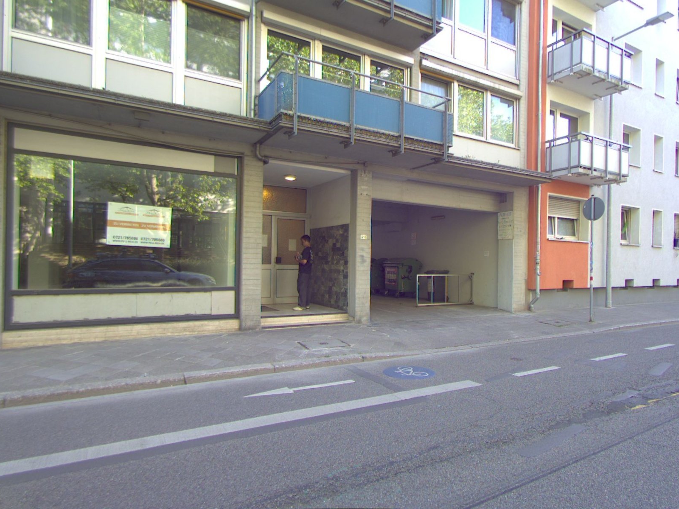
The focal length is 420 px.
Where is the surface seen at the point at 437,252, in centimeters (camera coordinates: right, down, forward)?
(355, -8, 1493)

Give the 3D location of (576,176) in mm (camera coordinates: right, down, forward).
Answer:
(7202, -2295, 12467)

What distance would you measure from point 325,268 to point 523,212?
619cm

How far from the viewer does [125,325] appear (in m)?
7.35

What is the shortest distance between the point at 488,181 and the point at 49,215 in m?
11.9

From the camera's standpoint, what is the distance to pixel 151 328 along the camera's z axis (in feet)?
24.7

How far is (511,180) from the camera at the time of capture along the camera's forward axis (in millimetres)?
11611

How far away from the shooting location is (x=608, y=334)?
29.1 feet

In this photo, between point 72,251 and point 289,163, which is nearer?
point 289,163

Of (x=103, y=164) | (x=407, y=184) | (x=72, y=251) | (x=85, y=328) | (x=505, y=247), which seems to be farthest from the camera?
(x=72, y=251)

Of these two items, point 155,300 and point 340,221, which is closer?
point 155,300

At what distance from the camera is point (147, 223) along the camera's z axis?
7578 mm

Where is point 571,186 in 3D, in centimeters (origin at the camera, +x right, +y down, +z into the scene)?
(739, -207, 1303)

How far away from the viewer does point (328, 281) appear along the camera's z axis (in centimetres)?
1042

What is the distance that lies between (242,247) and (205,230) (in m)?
3.24

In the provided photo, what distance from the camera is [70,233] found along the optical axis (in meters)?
18.1

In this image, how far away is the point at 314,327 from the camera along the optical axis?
8.51 metres

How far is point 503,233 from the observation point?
1216cm

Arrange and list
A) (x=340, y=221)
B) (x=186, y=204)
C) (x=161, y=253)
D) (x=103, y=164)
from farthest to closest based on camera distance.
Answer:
(x=161, y=253) > (x=186, y=204) > (x=340, y=221) > (x=103, y=164)

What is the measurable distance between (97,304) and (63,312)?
1.58 feet

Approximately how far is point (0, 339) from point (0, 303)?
1.78 ft

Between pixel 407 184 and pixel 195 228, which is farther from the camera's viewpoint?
pixel 195 228

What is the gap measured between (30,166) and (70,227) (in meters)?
12.8
